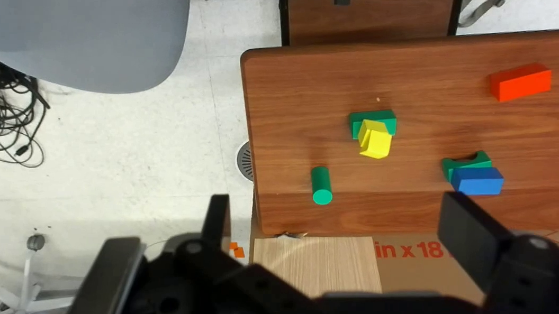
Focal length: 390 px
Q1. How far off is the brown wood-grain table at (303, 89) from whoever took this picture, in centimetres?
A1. 55.6 centimetres.

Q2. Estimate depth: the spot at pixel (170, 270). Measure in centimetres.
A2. 11.0 centimetres.

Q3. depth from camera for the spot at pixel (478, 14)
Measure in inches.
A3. 51.4 inches.

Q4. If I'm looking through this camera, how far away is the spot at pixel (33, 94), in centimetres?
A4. 144.3 centimetres.

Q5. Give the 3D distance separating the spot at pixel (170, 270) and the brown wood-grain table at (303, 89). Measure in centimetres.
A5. 46.9 centimetres.

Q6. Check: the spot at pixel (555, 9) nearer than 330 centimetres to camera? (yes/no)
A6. Yes.

